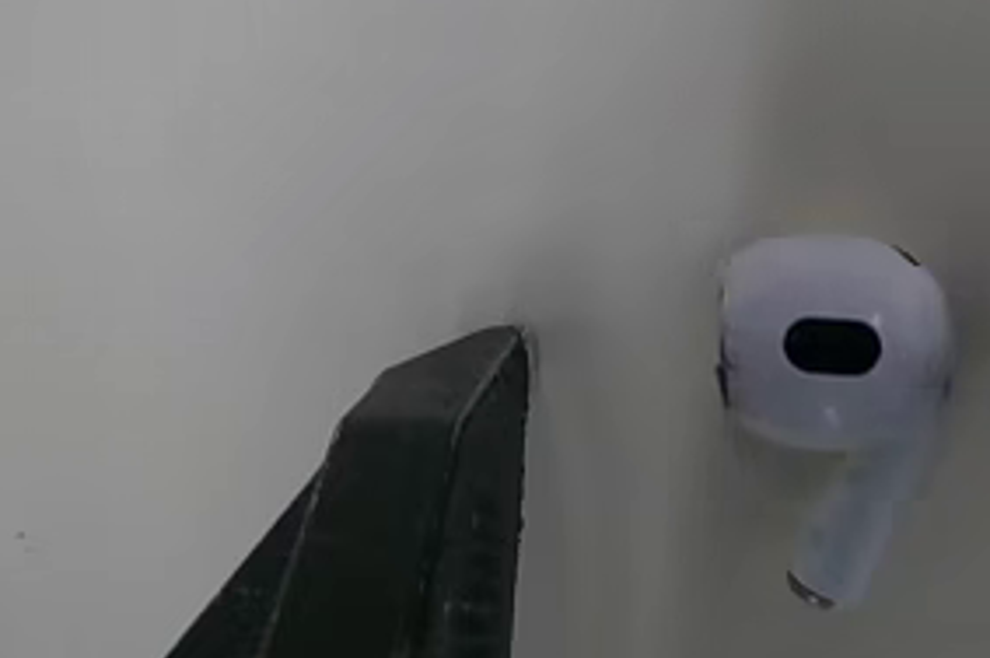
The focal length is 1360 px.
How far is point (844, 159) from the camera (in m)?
0.098
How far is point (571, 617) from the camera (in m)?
0.109
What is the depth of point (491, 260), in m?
0.102
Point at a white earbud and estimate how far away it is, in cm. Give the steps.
Position in the image: (834, 323)
Opposite edges: (739, 421), (939, 421)
Apparent size = 939 - 739 = 200 px
True size ≈ 1.5 cm
Distance from the camera = focal length · true size / apparent size = 1360 · 1.5 / 200 = 10.2 cm
